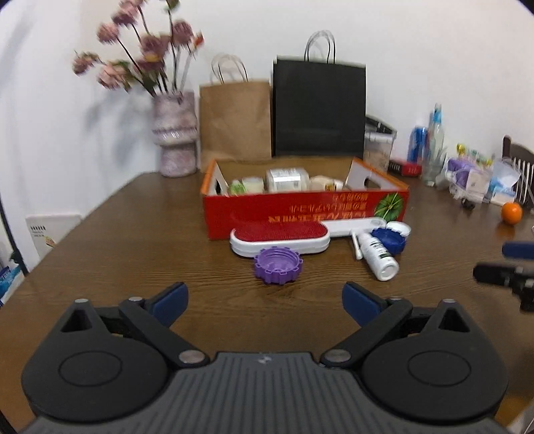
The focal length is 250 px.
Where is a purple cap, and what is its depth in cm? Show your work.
Pixel: (279, 265)
Edges: (254, 264), (301, 267)
Span in pixels = sqrt((301 - 254)**2 + (267 - 264)**2) = 47 px
True span ~ 5.3 cm
Distance from the camera = focal length * true span / span in pixels = 250 * 5.3 / 47 = 28.2 cm
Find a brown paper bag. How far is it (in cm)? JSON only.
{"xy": [234, 109], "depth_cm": 64.5}
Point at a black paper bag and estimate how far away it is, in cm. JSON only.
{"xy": [317, 98], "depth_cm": 59.6}
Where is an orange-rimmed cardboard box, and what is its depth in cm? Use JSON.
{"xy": [384, 199], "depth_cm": 36.1}
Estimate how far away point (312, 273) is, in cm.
29.0
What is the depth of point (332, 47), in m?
0.614
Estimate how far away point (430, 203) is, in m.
0.503
